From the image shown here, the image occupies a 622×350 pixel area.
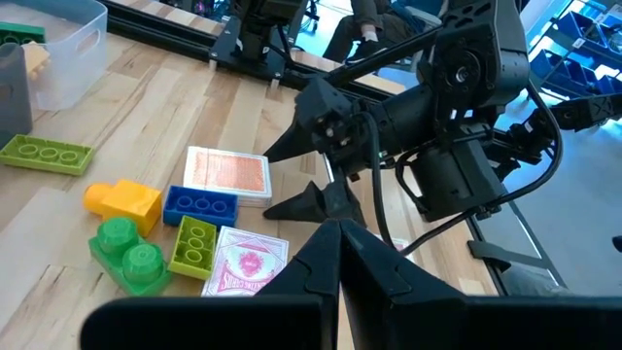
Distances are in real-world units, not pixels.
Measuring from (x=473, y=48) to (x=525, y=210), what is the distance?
233.3 cm

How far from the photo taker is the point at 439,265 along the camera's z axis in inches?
14.75

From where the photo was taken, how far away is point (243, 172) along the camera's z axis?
0.35 meters

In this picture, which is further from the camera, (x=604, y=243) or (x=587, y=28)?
(x=587, y=28)

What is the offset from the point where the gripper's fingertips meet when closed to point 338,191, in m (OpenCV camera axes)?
(0.012, -0.007, 0.169)

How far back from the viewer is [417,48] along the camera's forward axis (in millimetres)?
511

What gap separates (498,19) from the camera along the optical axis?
9.28 inches

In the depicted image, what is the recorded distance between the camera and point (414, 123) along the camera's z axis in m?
0.29

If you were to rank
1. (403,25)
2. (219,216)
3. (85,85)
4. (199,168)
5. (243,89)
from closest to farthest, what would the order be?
(219,216) < (199,168) < (85,85) < (243,89) < (403,25)

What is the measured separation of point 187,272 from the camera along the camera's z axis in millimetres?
238

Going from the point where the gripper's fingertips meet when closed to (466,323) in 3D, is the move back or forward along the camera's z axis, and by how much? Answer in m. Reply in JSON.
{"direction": "back", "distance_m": 0.074}

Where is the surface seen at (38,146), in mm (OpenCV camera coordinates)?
(-266, -31, 302)

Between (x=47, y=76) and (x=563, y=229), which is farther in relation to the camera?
(x=563, y=229)

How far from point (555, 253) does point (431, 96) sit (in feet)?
7.15

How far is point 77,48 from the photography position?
13.28 inches

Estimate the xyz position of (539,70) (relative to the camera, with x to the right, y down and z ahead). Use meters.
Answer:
(2.728, -1.292, 3.740)

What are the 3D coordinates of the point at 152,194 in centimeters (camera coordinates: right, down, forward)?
(-14.2, 1.5, 27.7)

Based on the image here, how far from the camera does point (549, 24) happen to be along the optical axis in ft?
12.03

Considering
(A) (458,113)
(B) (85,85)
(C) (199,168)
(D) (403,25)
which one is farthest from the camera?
(D) (403,25)

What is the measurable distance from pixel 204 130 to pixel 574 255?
241.8 cm

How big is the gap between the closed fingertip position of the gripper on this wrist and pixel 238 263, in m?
0.19

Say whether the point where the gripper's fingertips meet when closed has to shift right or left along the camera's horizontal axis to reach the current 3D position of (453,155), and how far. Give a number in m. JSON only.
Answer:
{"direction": "right", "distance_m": 0.113}

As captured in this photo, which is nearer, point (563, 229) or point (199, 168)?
point (199, 168)

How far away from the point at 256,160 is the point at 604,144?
16.551ft

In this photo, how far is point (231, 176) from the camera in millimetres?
343

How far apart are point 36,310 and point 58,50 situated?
24.8 centimetres

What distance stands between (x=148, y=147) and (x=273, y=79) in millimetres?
251
